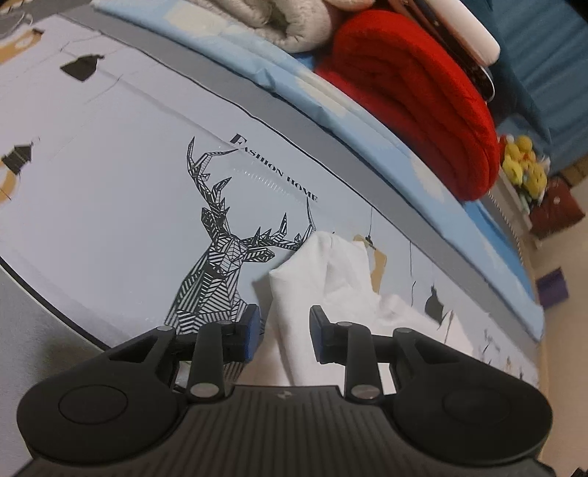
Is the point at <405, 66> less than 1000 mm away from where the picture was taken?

yep

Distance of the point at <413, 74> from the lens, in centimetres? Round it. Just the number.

44

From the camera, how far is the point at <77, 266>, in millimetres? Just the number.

159

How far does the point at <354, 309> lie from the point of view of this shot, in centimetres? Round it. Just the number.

27

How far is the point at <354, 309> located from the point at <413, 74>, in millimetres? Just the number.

495

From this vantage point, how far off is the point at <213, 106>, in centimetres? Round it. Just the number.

31

